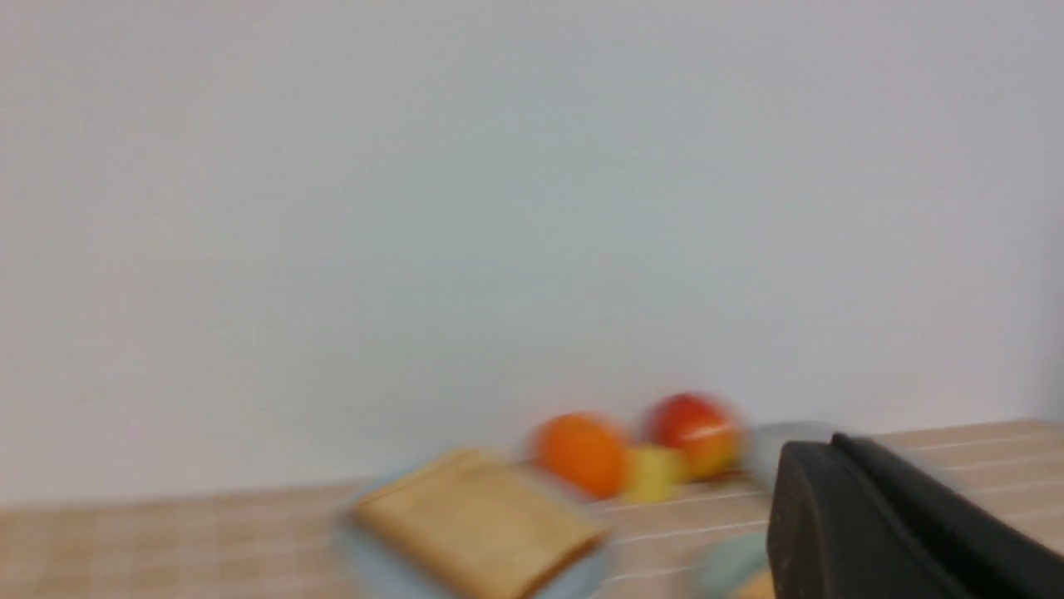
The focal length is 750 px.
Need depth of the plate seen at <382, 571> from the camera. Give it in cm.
Looks like 48.1 cm.
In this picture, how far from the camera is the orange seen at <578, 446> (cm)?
I'd estimate 59.9 cm.
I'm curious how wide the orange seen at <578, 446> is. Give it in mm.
Close to 77 mm.
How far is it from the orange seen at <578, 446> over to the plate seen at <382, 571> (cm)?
Around 18.6 cm, point to point.
